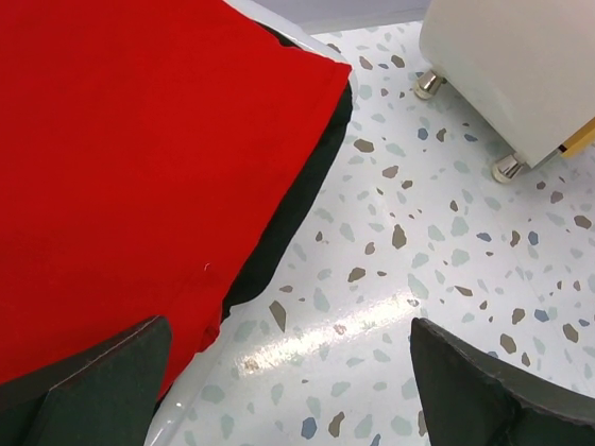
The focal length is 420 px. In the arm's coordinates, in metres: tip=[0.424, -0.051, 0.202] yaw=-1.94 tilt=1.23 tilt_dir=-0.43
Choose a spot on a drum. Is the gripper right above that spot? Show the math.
Drum: at (539, 58)
Going straight down, the gripper lands at: (257, 379)
Error right in the picture: about 0.195 m
Error up in the picture: about 0.225 m
Picture right, in the arm's axes = (cos(yaw), sin(yaw)) = (cos(-1.94), sin(-1.94)) = (-0.361, -0.933)
Picture up, in the arm's axes = (-sin(yaw), cos(yaw)) = (0.933, -0.361)
Move = error right * picture right + error up * picture up = 0.195 * (-0.361, -0.933) + 0.225 * (0.933, -0.361) = (0.140, -0.263) m
New position = tip + move = (0.424, -0.051) + (0.140, -0.263) = (0.564, -0.314) m
Length of the move = sqrt(0.140^2 + (-0.263)^2) = 0.298 m
Lined up (within 0.02 m)? 0.298 >= 0.02, so no
